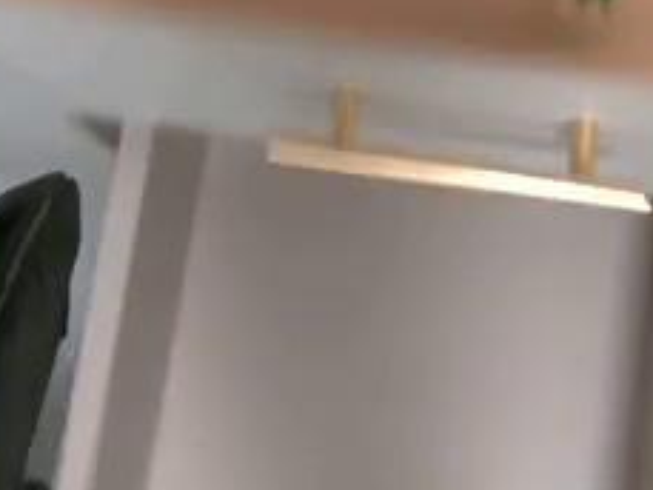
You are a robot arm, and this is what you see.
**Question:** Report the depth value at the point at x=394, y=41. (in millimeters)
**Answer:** 237 millimeters

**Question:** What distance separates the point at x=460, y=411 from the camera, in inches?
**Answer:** 25 inches

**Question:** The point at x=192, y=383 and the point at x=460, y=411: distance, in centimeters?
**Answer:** 18 centimeters

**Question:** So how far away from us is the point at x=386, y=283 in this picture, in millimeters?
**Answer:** 638 millimeters

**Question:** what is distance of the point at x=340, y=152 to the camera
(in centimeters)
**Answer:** 36 centimeters

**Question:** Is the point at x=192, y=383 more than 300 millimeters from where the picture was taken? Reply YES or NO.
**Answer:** YES

